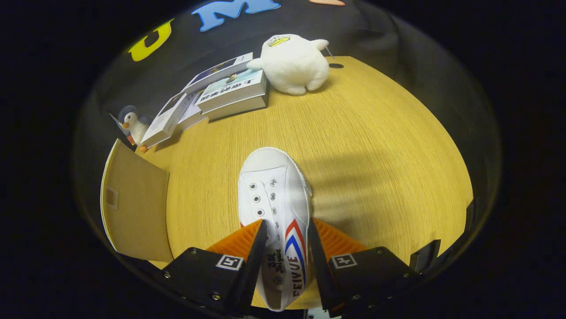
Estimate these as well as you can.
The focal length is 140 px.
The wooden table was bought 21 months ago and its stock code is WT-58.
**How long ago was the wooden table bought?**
21 months ago

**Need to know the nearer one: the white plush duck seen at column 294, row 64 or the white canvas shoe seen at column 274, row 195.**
the white canvas shoe

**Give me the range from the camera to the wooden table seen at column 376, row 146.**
205 millimetres

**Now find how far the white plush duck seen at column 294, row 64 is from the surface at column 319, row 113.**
134 millimetres

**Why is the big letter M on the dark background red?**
It isn't red; it's blue

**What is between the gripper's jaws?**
A white shoe

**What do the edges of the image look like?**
Dark, with a round fisheye view

